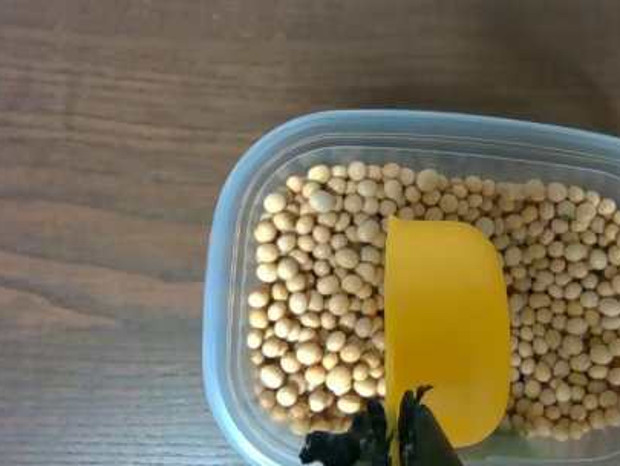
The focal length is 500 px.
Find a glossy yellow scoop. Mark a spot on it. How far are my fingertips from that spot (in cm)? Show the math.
Where the fingertips would meet: at (378, 456), depth ≈ 9.5 cm
Glossy yellow scoop: at (447, 321), depth ≈ 12.3 cm
Forward = object depth − fingertip depth = 12.3 − 9.5 = 2.8 cm
Right of the fingertips ≈ 1.7 cm
Down from the fingertips ≈ -2.3 cm
Straight-line distance = √(forward² + right² + down²) = √(2.8² + 1.7² + (-2.3)²) = 4.0 cm
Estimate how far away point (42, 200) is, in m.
0.212
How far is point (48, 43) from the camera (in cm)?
21.6
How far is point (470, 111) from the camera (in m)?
0.232
